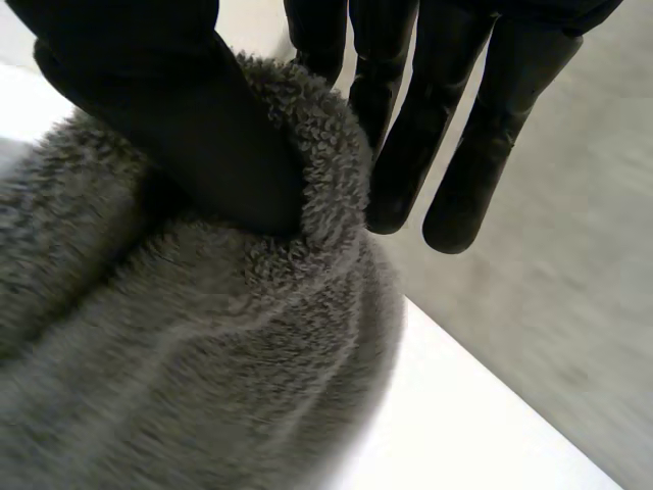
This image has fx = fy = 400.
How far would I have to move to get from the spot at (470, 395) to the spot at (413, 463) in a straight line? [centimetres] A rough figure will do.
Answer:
15 cm or so.
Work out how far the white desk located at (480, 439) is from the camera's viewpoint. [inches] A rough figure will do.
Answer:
Estimated at 17 in.
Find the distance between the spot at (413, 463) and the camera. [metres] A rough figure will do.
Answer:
I'd say 0.37 m.
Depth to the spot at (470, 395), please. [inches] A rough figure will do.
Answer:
It's about 19 in away.
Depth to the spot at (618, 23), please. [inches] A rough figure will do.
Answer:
It's 20 in away.
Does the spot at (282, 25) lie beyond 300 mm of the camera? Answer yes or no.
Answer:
yes
